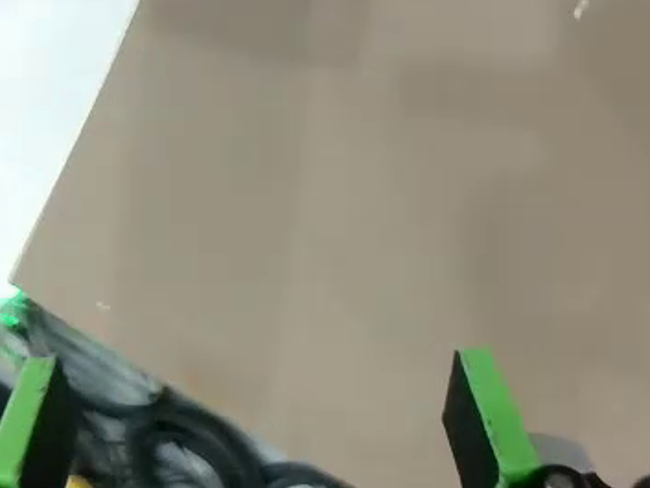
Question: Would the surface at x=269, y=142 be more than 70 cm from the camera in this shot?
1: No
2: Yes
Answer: 1: No

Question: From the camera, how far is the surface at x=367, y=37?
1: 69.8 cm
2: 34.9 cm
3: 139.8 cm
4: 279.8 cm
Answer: 2: 34.9 cm

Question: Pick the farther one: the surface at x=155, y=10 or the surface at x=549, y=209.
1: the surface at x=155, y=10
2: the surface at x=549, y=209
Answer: 1: the surface at x=155, y=10

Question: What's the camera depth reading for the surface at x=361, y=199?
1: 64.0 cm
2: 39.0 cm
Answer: 2: 39.0 cm

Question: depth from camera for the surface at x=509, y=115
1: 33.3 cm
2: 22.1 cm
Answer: 1: 33.3 cm

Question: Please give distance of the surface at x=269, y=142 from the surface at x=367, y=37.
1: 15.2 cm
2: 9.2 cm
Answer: 2: 9.2 cm

